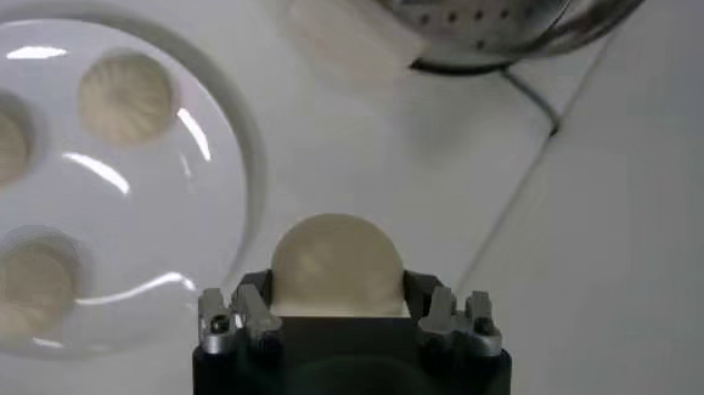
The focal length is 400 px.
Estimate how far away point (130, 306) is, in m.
0.414
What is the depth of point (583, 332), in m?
0.411
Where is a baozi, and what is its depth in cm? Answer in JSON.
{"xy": [337, 264], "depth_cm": 22.5}
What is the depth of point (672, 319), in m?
0.422
